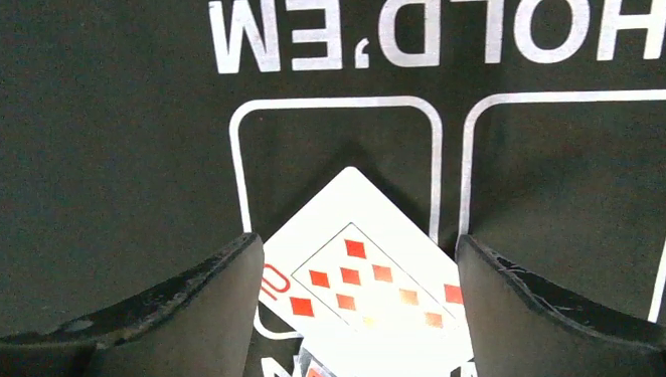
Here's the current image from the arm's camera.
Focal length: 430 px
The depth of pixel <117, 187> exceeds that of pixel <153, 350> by 90 mm.
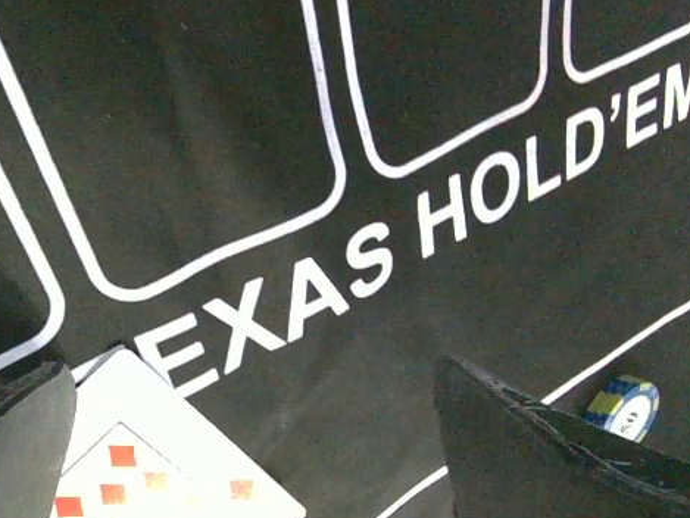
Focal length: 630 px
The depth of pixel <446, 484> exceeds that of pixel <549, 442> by 156 mm.
